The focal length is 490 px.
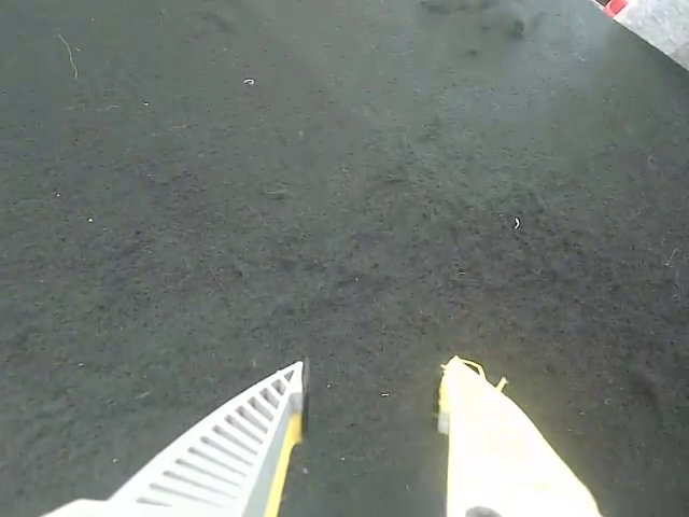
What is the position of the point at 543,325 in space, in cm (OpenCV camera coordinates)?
(10.1, 3.5, 23.7)

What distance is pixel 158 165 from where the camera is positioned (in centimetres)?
25.2

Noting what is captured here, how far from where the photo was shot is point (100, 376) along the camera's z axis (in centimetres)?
19.8

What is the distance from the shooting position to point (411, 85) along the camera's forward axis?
308 millimetres

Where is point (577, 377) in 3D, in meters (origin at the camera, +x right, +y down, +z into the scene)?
(0.112, 0.057, 0.226)

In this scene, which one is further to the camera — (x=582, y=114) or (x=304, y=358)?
(x=582, y=114)

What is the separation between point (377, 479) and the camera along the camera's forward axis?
0.634 ft

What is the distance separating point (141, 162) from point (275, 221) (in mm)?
76

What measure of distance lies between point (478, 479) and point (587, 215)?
9.23 inches

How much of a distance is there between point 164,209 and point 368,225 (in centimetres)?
10.2

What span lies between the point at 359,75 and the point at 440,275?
142mm

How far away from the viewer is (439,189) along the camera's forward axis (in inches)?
10.63

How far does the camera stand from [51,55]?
0.281 m

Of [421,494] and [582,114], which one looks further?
[582,114]

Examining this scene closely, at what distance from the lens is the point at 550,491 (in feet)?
0.252

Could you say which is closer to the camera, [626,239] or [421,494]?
[421,494]

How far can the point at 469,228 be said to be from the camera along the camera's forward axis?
26.0 centimetres

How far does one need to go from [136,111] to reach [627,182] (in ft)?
0.939

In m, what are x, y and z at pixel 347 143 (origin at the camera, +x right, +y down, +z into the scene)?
(0.008, -0.062, 0.277)

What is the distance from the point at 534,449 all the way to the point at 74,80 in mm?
290

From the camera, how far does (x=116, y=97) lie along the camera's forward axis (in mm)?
272
